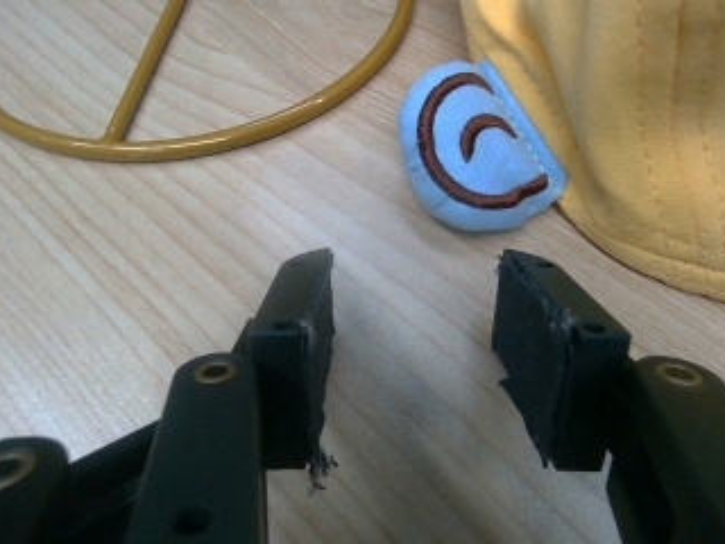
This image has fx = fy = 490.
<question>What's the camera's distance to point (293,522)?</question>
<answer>9.5 cm</answer>
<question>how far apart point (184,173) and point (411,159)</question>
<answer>6.3 cm</answer>
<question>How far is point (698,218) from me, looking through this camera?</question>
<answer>11.0 cm</answer>
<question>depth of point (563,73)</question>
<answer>11.4 cm</answer>
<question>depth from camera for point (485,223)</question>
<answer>12.1 cm</answer>
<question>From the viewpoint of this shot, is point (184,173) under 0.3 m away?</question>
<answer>Yes</answer>
